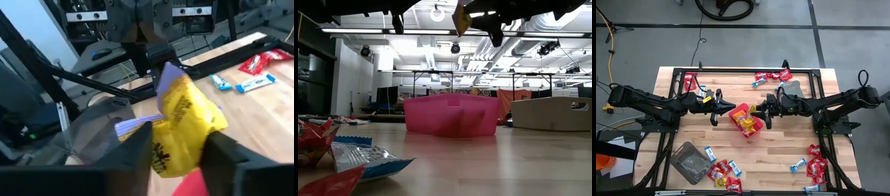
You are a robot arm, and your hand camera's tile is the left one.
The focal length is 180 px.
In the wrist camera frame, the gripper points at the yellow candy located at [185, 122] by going up.
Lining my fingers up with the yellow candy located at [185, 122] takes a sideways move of 0.003 m to the right.
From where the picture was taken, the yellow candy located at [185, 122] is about 0.088 m away.
